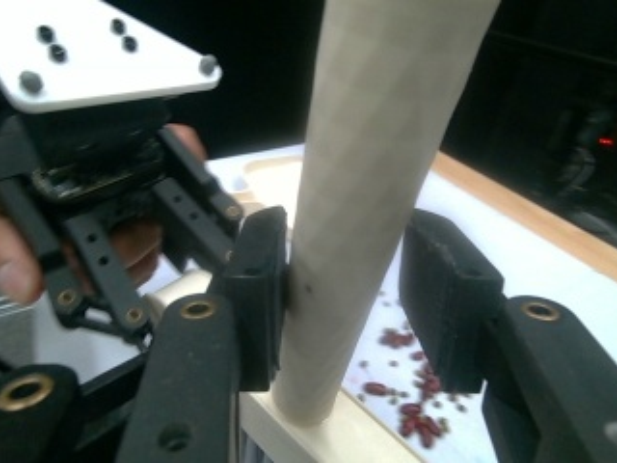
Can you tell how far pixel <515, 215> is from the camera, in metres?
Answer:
0.532
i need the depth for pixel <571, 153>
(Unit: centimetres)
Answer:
174.3
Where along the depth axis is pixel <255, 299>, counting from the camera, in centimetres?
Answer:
7.3
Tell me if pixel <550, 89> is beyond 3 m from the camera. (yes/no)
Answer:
no
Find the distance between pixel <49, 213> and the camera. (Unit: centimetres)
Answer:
15.6
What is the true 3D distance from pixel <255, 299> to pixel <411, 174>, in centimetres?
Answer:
3.5
